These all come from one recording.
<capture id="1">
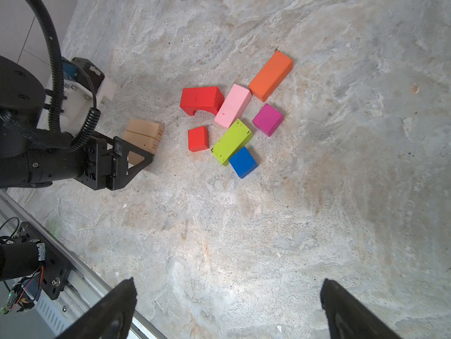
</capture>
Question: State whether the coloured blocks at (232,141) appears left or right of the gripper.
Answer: Right

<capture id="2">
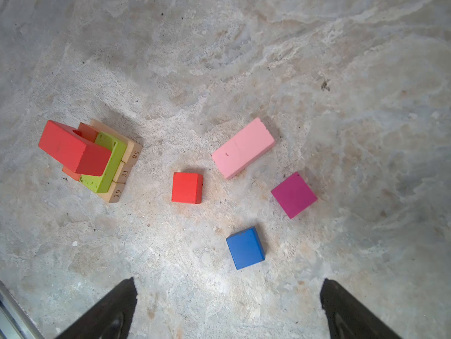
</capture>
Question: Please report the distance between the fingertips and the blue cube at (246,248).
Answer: Approximately 9.0 centimeters

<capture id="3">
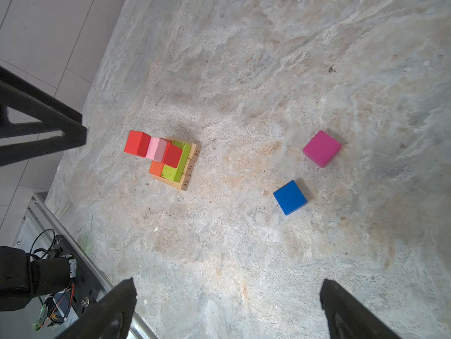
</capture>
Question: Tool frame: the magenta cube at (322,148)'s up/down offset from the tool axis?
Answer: Up 2.0 centimeters

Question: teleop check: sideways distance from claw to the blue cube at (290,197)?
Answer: Right 7.9 centimeters

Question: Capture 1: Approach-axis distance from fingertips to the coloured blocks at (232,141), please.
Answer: Approximately 20.9 centimeters

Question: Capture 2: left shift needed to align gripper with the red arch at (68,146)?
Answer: Yep

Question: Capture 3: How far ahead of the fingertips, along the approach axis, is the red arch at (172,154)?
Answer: Approximately 20.9 centimeters

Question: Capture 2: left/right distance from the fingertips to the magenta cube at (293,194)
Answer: Right 6.3 centimeters

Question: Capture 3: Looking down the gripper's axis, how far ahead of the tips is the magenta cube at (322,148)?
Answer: Approximately 15.4 centimeters

